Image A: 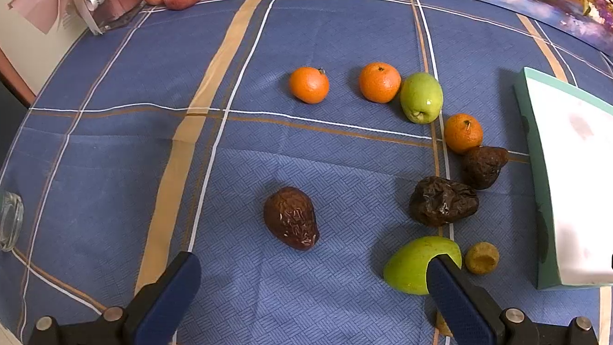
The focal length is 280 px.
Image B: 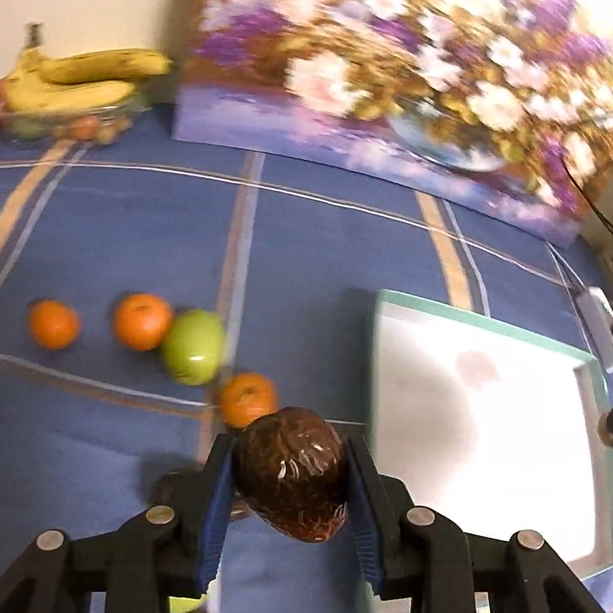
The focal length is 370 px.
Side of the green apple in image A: right.
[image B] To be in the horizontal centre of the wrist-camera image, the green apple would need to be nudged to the right.
